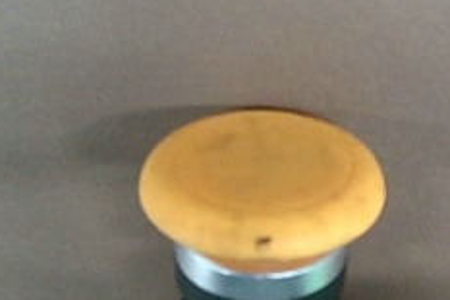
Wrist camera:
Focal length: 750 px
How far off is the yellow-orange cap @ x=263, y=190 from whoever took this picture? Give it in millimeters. 111 mm.
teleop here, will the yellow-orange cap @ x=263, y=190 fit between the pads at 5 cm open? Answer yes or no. Yes.
